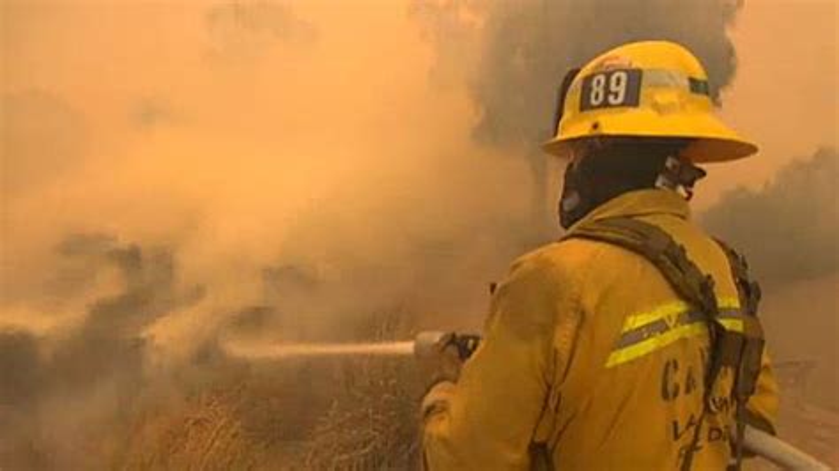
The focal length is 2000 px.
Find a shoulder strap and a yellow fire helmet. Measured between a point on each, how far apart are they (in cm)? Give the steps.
Shoulder strap: at (655, 255), depth ~ 311.1 cm
Yellow fire helmet: at (645, 103), depth ~ 321.5 cm
Gap across the image ~ 24.4 cm
Depth gap = 321.5 - 311.1 = 10.4 cm
Total distance = sqrt(gap across the image**2 + depth gap**2) = sqrt(24.4**2 + 10.4**2) = 26.5 cm
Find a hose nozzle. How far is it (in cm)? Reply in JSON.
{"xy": [443, 342], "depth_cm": 346.8}
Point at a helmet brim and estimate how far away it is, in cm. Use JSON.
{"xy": [661, 126], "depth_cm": 318.5}
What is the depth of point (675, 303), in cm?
314.2
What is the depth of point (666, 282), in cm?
313.2
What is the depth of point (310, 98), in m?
3.839
